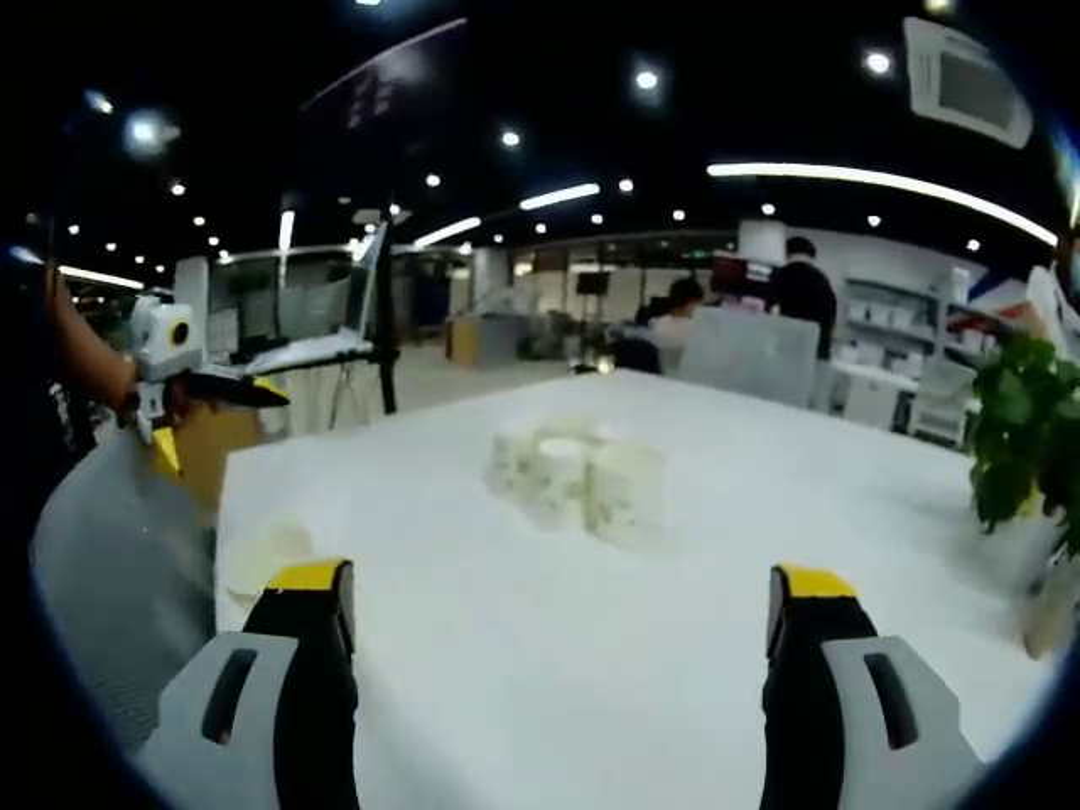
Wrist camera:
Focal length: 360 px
Question: How long is it, the paper cup at pixel (561,463)?
Answer: roughly 93 millimeters

Question: What's the actual width across the paper cup at pixel (561,463)?
Answer: roughly 55 millimeters

